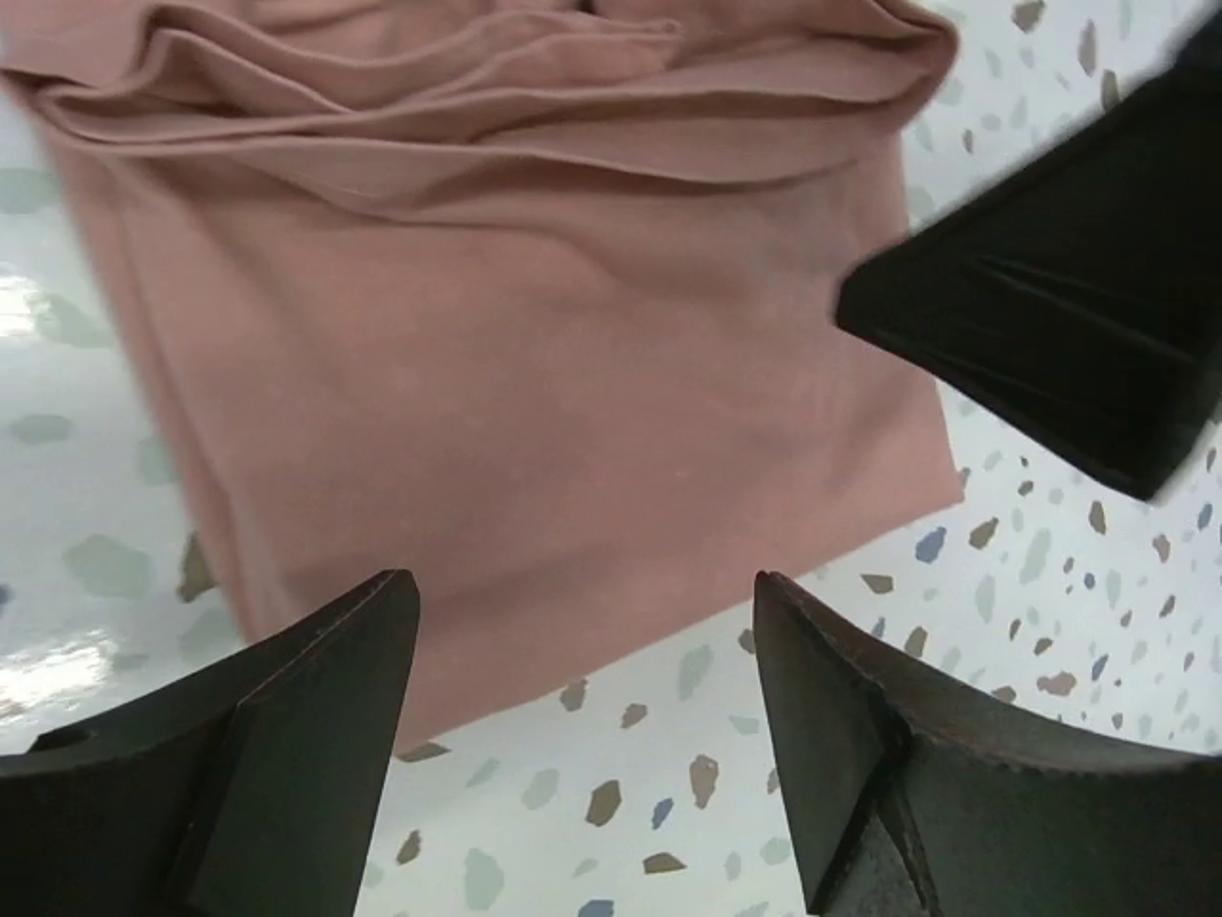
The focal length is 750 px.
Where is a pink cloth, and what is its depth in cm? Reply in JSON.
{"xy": [468, 276], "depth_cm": 19.0}
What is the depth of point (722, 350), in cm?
22.3
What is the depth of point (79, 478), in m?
0.170
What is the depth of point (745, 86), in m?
0.182
